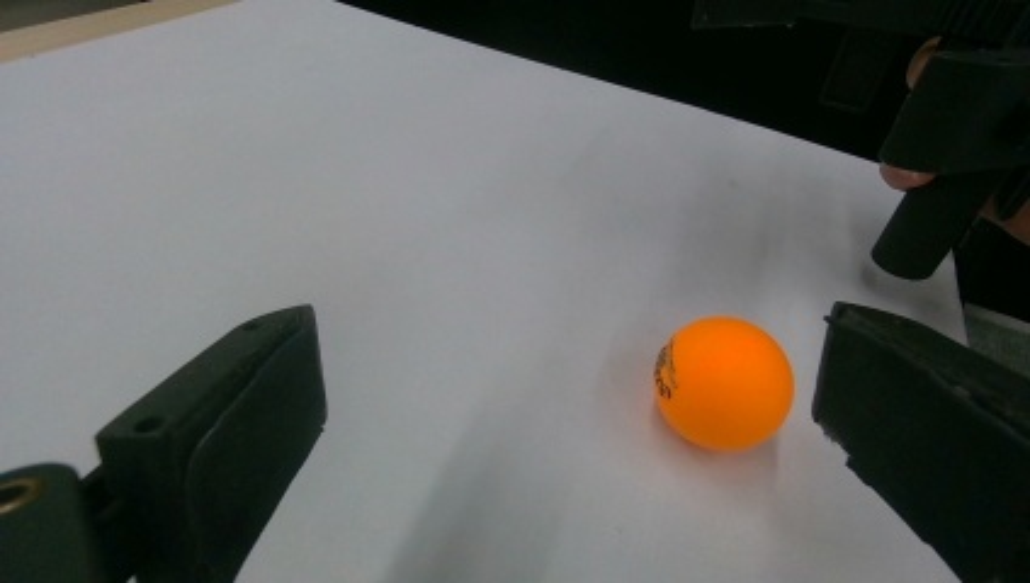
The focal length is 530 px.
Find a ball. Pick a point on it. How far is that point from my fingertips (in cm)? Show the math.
Where the fingertips would meet: at (560, 326), depth ≈ 11.4 cm
Ball: at (727, 380), depth ≈ 14.5 cm
Ahead = object depth − fingertip depth = 14.5 − 11.4 = 3.1 cm
Right of the fingertips ≈ 4.9 cm
Down from the fingertips ≈ 1.7 cm
Total distance = √(ahead² + right² + down²) = √(3.1² + 4.9² + 1.7²) = 6.0 cm
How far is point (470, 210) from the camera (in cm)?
24.4
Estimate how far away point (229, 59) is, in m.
0.33
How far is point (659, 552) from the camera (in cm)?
14.3
